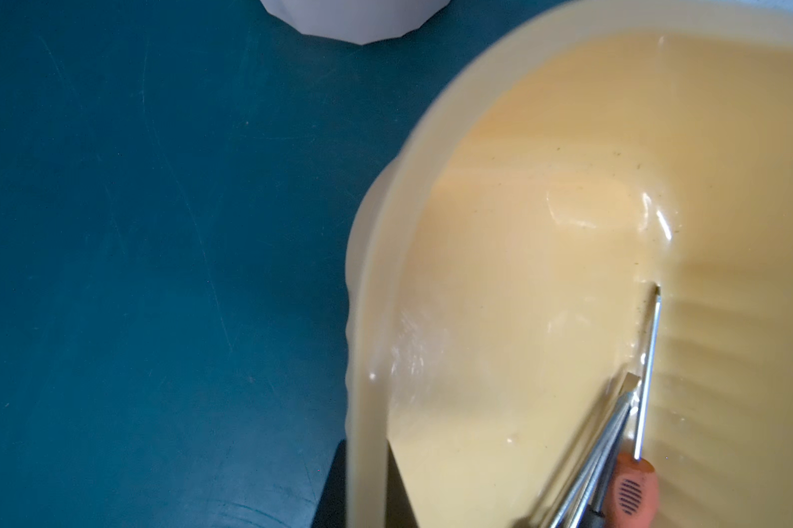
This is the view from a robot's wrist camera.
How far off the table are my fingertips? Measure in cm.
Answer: The fingertips are 8.2 cm off the table.
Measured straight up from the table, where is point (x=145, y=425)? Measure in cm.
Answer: Point (x=145, y=425) is 0.0 cm above the table.
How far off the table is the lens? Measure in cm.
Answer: The lens's height over the table is 18.3 cm.
